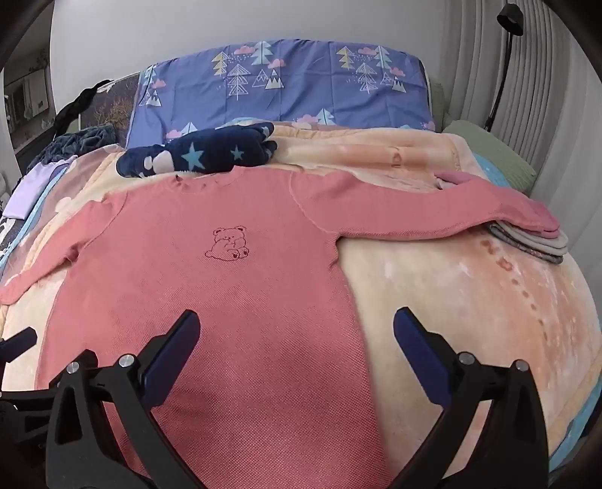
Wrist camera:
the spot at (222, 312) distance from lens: 204 mm
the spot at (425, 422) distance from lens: 127 mm
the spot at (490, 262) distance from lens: 220 mm
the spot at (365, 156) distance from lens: 525 mm
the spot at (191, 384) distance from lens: 151 mm
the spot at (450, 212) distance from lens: 268 mm
